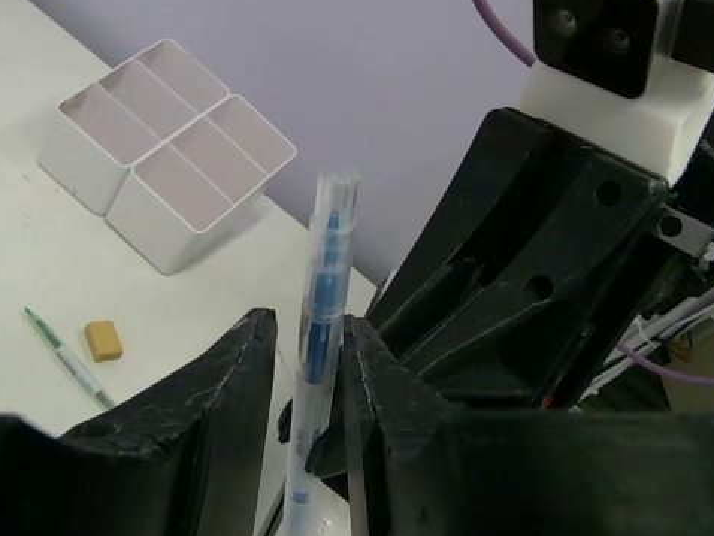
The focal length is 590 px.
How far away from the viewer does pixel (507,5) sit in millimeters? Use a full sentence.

Relative to the camera, pixel (507,5) sits at a depth of 648 mm.

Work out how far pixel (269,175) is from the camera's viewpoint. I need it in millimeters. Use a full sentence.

Pixel (269,175) is at a depth of 612 mm.

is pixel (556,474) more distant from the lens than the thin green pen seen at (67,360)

No

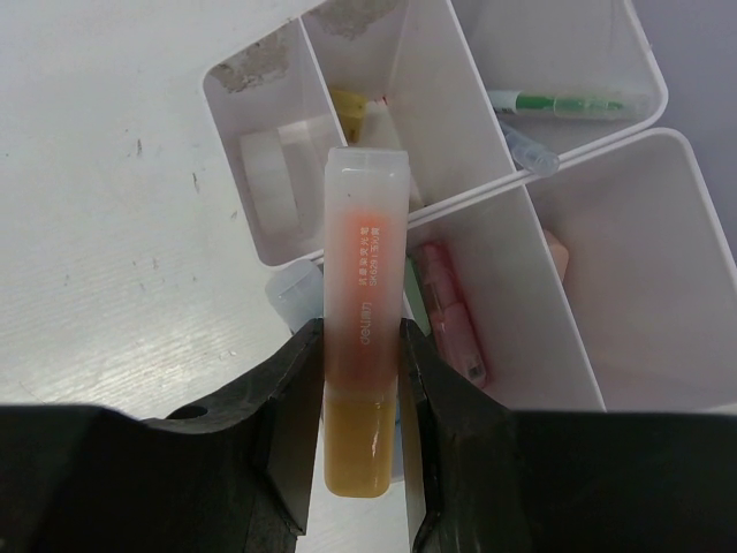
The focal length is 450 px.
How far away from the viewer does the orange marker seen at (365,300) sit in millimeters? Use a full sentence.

Relative to the camera, the orange marker seen at (365,300) sits at a depth of 131 mm.

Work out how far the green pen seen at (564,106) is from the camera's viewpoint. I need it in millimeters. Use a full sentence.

The green pen seen at (564,106) is at a depth of 171 mm.

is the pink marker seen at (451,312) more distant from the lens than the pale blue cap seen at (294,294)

Yes

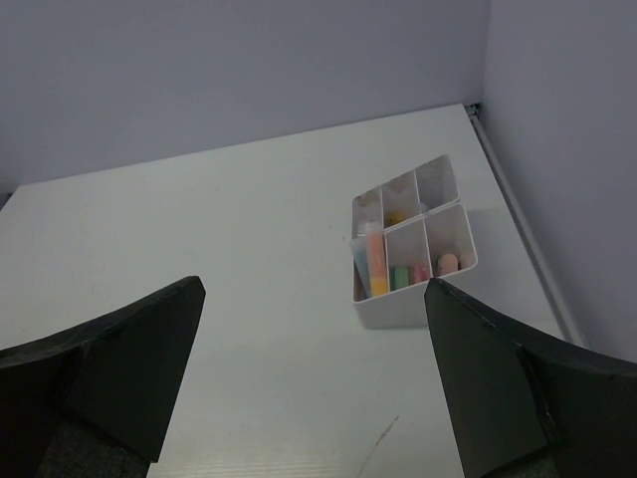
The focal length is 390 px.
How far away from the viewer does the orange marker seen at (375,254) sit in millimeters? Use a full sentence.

Relative to the camera, the orange marker seen at (375,254) sits at a depth of 516 mm.

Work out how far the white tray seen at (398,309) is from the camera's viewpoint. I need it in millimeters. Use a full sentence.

The white tray seen at (398,309) is at a depth of 486 mm.

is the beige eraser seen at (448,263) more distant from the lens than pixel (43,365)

Yes

